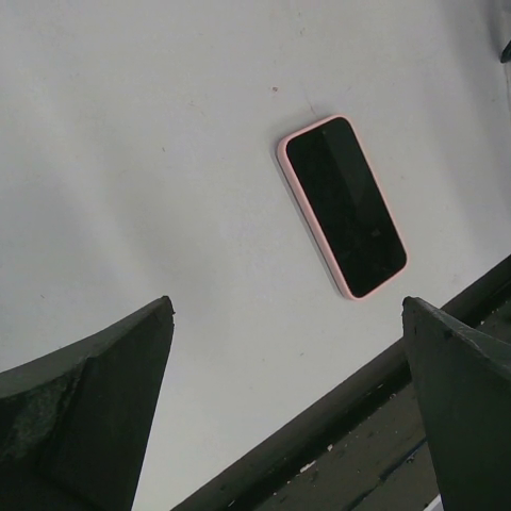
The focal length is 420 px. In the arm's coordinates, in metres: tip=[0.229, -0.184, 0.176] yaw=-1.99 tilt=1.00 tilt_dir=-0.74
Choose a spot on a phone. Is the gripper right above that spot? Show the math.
Phone: at (322, 159)
Spot straight below the gripper: (185, 293)
Error right in the image: about 0.108 m
Error up in the image: about 0.107 m
Image right, in the arm's axes = (cos(yaw), sin(yaw)) = (cos(-1.99), sin(-1.99)) = (-0.407, -0.913)
Image up, in the arm's axes = (-sin(yaw), cos(yaw)) = (0.913, -0.407)
Move = error right * image right + error up * image up = 0.108 * (-0.407, -0.913) + 0.107 * (0.913, -0.407) = (0.054, -0.142) m
Goal = tip + move = (0.229, -0.184) + (0.054, -0.142) = (0.283, -0.326) m
Distance to move = sqrt(0.054^2 + (-0.142)^2) = 0.152 m
Lined up (within 0.02 m)? 0.152 >= 0.02, so no
